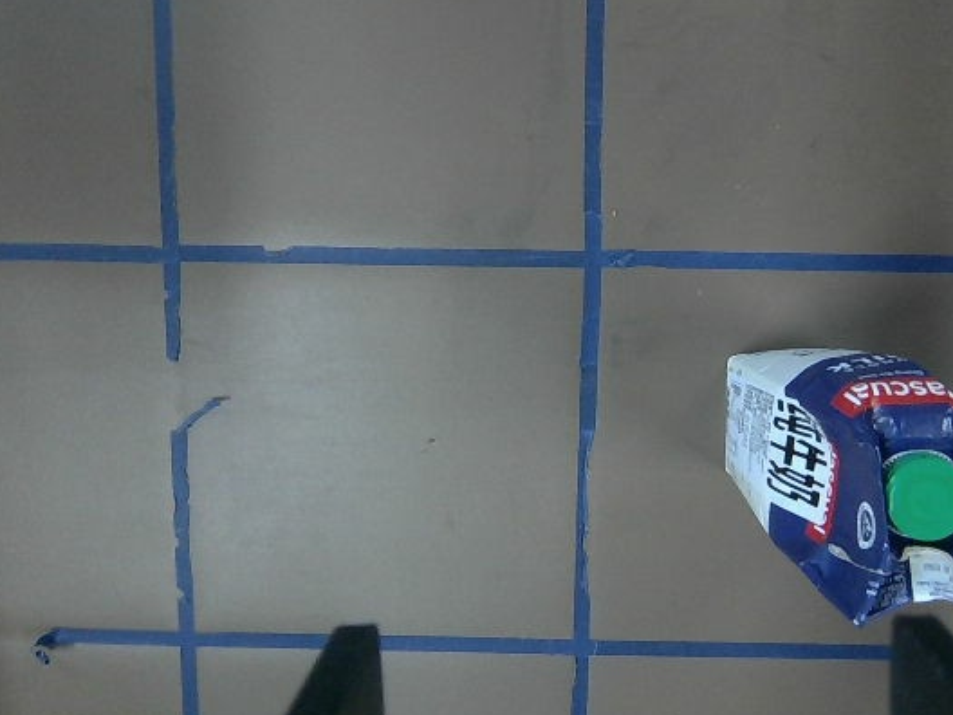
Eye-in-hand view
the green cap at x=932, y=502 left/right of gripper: right
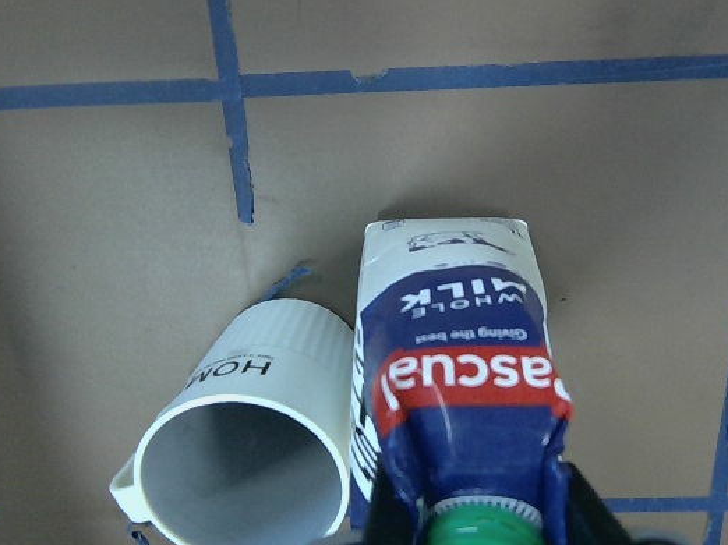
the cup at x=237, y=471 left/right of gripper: left
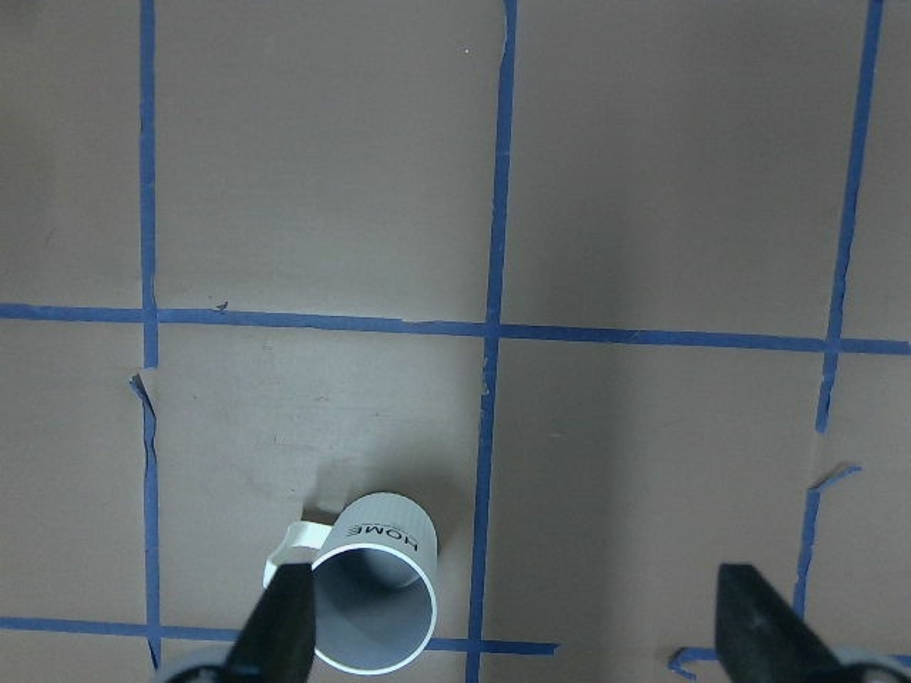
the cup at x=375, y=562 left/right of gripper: left
